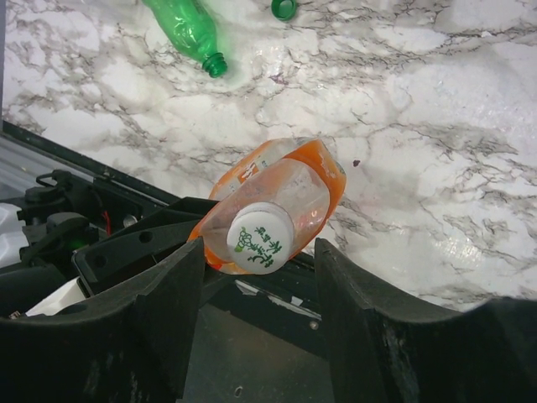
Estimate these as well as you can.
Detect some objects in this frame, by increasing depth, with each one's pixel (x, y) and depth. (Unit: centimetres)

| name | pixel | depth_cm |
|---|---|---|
| green plastic bottle | [188, 25] | 39.9 |
| green bottle cap | [215, 65] | 41.8 |

